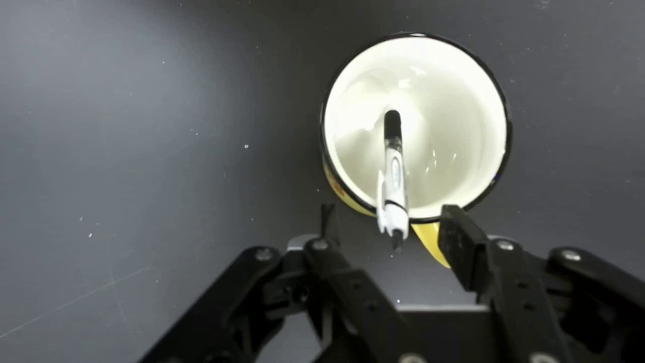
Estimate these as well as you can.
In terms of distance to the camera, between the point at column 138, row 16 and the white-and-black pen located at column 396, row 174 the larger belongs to the point at column 138, row 16.
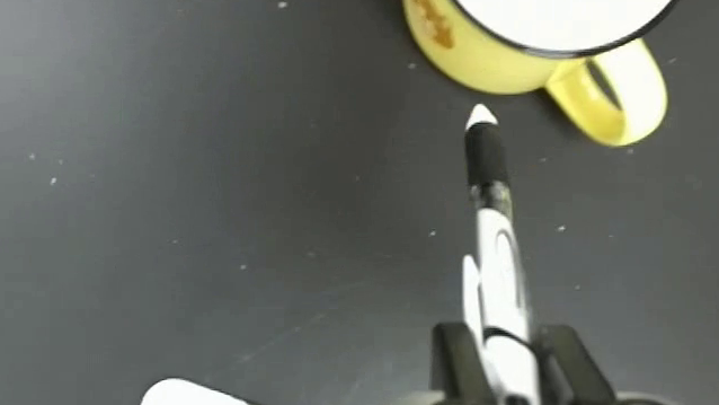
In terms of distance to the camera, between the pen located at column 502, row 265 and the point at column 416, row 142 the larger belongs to the point at column 416, row 142.
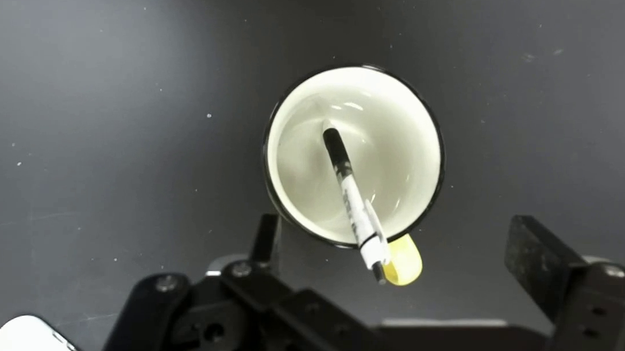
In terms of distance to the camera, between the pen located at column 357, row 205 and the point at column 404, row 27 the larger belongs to the point at column 404, row 27.
